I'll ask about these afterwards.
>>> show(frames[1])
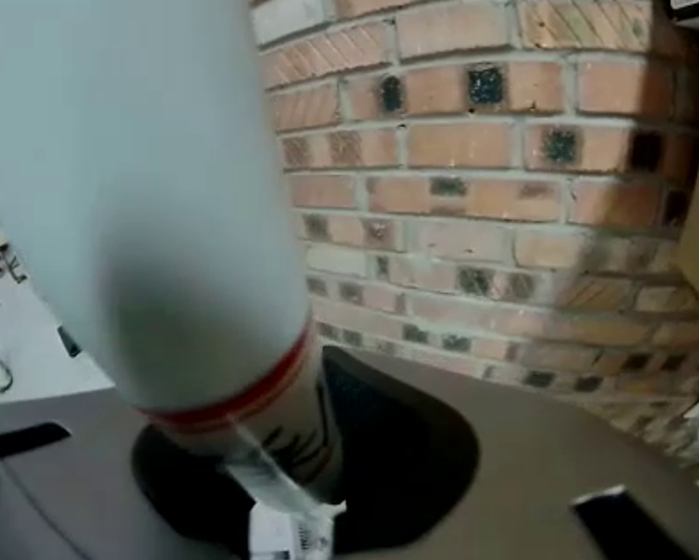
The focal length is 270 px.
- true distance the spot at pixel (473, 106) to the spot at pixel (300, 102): 204 mm.
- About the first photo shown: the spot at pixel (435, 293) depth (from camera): 384 mm.
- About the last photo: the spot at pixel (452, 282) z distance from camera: 362 mm.
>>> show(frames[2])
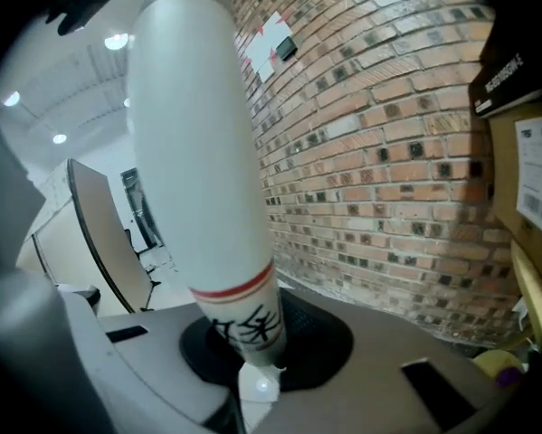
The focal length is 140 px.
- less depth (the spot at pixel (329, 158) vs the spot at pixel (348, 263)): The spot at pixel (329, 158).
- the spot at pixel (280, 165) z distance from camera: 674 mm.
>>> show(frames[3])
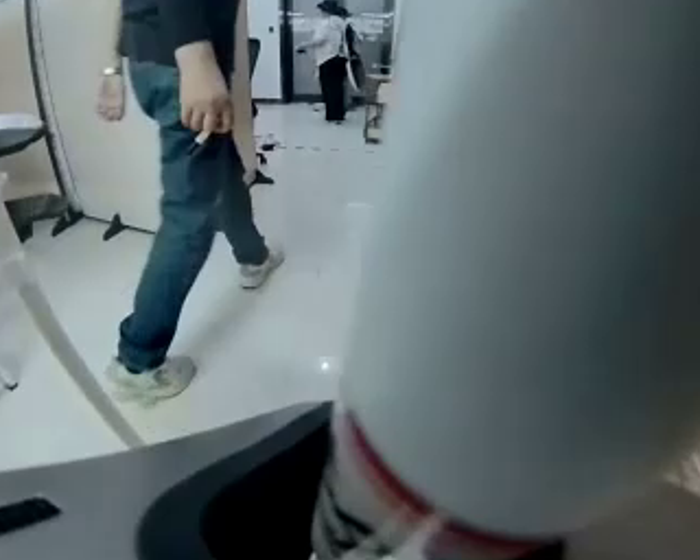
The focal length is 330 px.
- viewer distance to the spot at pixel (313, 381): 980 mm.
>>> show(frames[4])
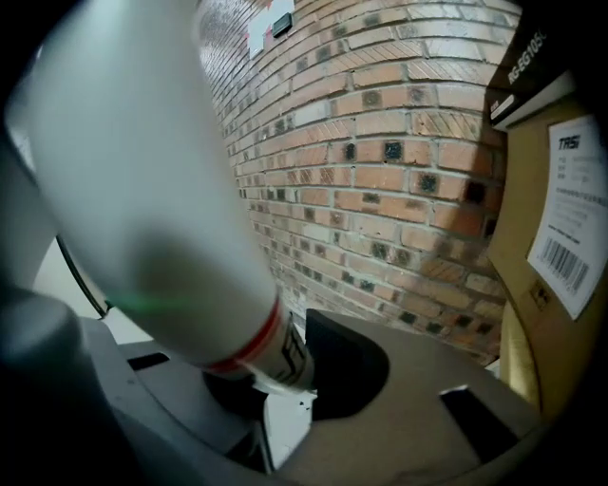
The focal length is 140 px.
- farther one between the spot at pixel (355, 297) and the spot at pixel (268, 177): The spot at pixel (268, 177).
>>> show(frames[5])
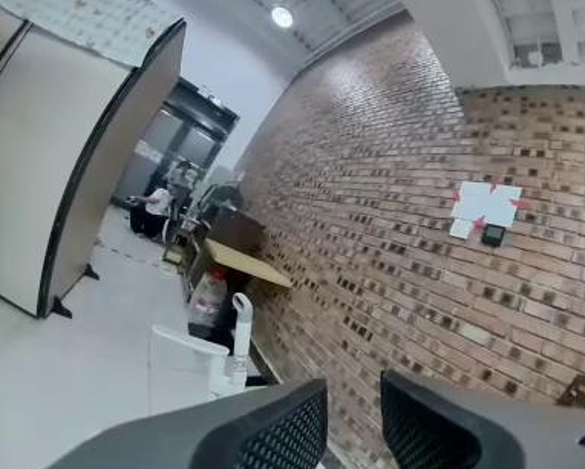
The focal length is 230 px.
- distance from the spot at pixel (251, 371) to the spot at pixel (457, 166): 1895 mm.
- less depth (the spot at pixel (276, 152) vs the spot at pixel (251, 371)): The spot at pixel (251, 371).
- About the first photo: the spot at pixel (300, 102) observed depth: 282 mm.
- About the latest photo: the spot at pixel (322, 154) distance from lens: 2295 mm.
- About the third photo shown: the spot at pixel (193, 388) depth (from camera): 931 mm.
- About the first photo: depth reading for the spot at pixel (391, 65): 221 mm.
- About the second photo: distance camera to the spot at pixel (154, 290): 1417 mm.
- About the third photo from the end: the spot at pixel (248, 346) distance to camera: 1073 mm.
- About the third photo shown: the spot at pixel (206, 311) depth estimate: 1190 mm.
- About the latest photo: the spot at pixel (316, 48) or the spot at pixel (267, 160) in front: The spot at pixel (267, 160).
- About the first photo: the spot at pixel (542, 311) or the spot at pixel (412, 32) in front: The spot at pixel (412, 32).
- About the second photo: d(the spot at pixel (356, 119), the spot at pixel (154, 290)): 2571 mm.
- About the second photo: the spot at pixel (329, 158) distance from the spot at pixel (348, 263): 464 mm.
